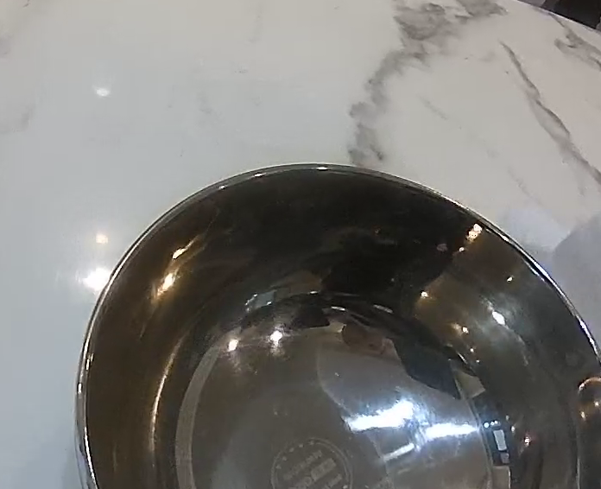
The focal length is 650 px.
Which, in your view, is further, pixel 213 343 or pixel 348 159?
pixel 348 159

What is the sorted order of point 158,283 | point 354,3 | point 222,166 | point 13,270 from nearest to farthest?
point 158,283
point 13,270
point 222,166
point 354,3

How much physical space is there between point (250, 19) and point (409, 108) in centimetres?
9.3

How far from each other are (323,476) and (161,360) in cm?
5.0

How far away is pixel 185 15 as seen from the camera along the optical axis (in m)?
0.31

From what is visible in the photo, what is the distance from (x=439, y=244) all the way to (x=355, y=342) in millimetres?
34

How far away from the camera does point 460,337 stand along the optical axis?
168mm

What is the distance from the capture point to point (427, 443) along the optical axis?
0.16m

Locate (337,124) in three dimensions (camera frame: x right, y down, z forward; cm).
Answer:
(1.7, -5.4, 28.8)

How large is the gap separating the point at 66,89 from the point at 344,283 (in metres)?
0.16

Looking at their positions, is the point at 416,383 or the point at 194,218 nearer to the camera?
the point at 194,218

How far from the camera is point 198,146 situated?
253 millimetres

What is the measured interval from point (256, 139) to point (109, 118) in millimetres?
60

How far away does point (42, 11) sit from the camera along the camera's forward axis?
28.4 cm

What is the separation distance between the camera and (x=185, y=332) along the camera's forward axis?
0.488 feet

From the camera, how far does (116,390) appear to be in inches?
4.94

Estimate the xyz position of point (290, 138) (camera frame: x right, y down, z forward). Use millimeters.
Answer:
(-4, -45, 272)

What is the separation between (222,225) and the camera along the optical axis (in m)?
0.15

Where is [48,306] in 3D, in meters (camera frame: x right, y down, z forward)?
(-0.078, 0.017, 0.190)

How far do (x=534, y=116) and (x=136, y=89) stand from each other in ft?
0.74

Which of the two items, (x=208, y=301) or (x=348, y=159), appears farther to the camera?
(x=348, y=159)

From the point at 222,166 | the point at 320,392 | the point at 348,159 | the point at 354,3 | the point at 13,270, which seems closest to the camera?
the point at 320,392

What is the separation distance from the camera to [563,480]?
0.14 meters
